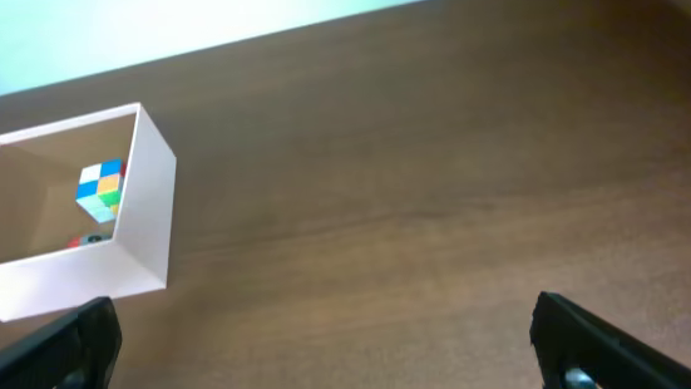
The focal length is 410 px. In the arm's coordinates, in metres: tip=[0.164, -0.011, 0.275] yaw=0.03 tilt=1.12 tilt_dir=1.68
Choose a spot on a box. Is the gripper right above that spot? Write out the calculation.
Box: at (5, 267)
Where the gripper would land: below the picture
Error right in the picture ≈ -0.307 m
Error up in the picture ≈ 0.122 m
Picture right, in the arm's axes = (cos(yaw), sin(yaw)) = (cos(0.03), sin(0.03)) = (1.000, 0.030)
Picture up, in the arm's axes = (-sin(yaw), cos(yaw)) = (-0.030, 1.000)
Move = error right * picture right + error up * picture up = -0.307 * (1.000, 0.030) + 0.122 * (-0.030, 1.000) = (-0.311, 0.113) m
Goal = tip + move = (0.164, -0.011) + (-0.311, 0.113) = (-0.147, 0.102) m
Length of the move = sqrt((-0.311)^2 + 0.113^2) = 0.331 m
Lined up (within 0.02 m)? 0.331 >= 0.02, so no
